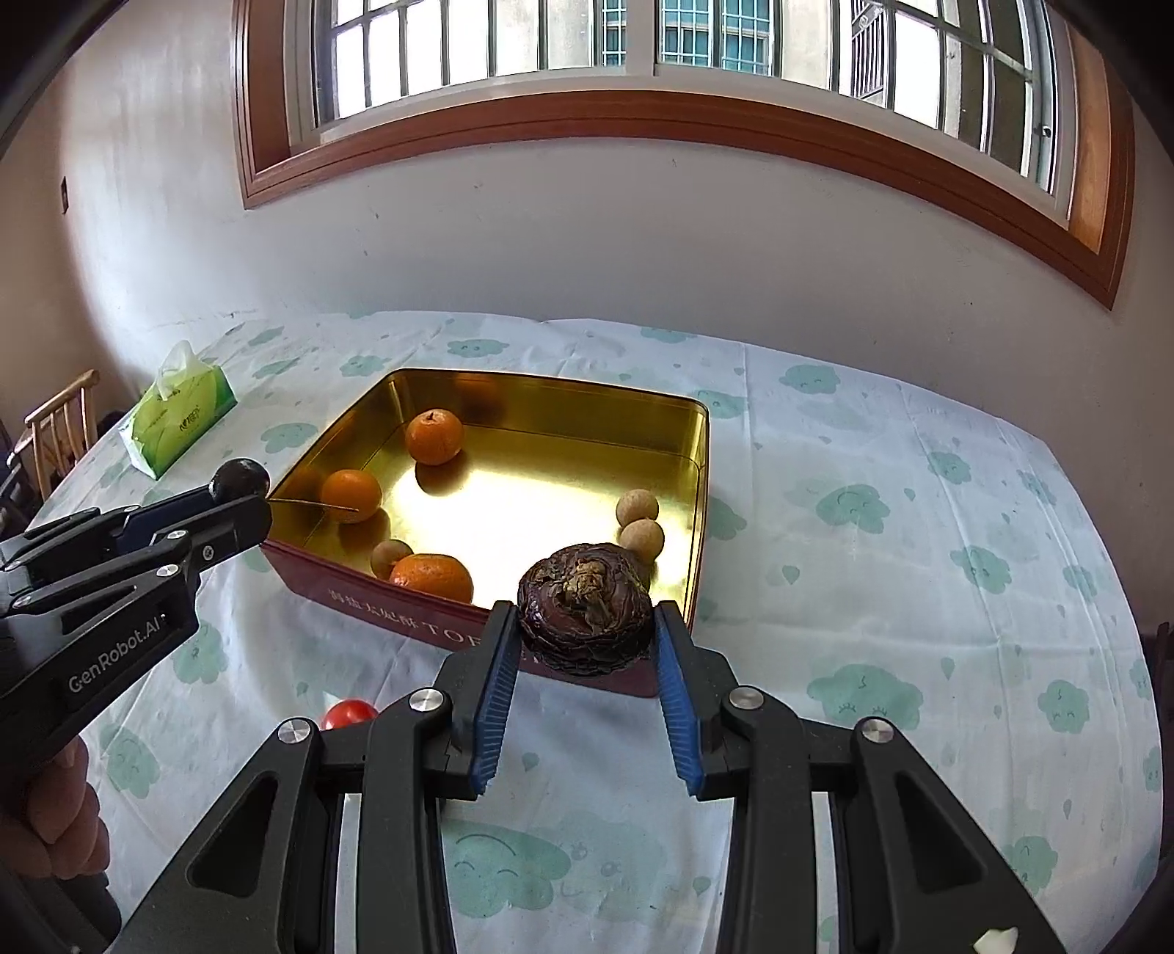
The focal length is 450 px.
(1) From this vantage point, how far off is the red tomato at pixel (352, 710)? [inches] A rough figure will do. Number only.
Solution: 6
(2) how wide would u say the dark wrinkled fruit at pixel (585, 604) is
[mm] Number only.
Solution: 34
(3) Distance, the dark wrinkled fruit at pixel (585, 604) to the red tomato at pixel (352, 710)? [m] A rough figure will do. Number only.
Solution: 0.13
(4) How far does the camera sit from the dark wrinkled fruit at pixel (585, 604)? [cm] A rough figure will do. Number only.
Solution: 11
